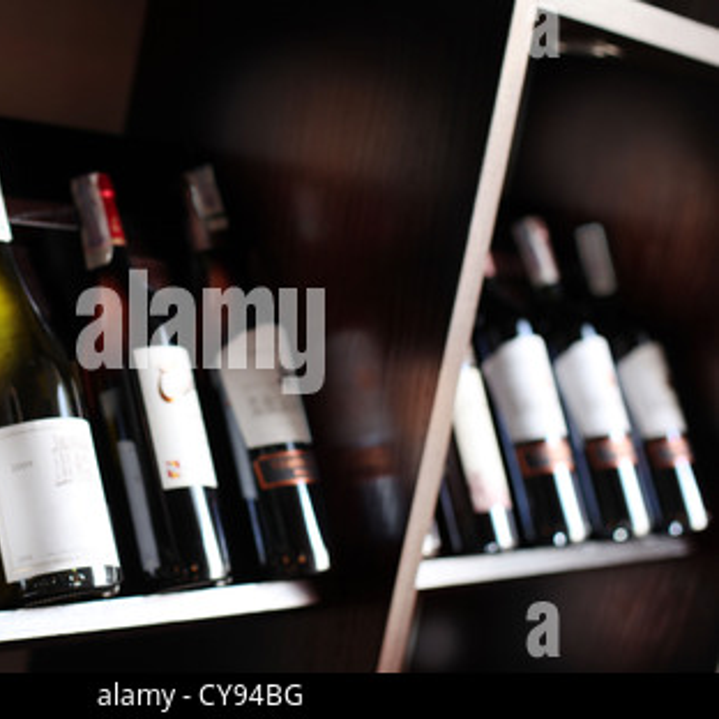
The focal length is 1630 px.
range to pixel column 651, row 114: 1.5m.
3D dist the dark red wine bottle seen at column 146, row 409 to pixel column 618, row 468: 0.5m.
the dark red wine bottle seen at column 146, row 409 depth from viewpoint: 1.1m.
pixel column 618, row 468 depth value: 1.4m.
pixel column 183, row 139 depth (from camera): 1.4m.
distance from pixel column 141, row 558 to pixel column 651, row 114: 0.7m.
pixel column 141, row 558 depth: 1.1m.
